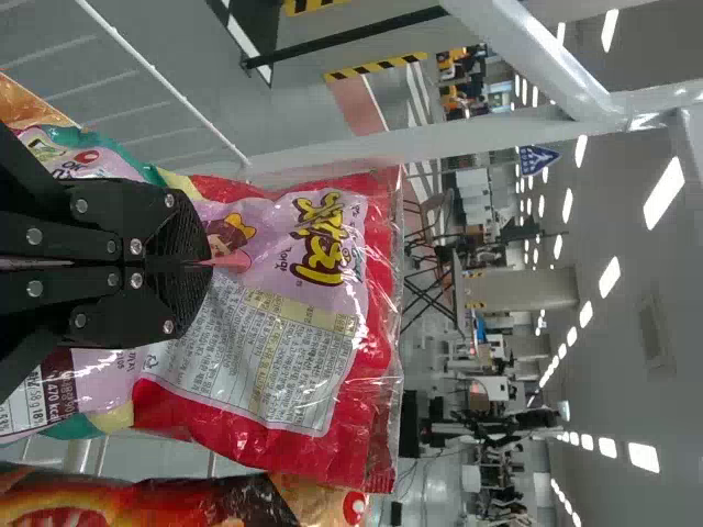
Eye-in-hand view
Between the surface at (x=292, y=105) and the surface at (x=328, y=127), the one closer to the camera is the surface at (x=292, y=105).
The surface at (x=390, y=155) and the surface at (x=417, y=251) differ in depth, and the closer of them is the surface at (x=390, y=155).
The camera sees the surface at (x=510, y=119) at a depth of 0.23 meters.
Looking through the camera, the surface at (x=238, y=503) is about 0.17 meters away.
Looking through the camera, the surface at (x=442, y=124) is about 0.24 meters away.
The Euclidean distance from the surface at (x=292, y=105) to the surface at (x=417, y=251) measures 2.69 meters.
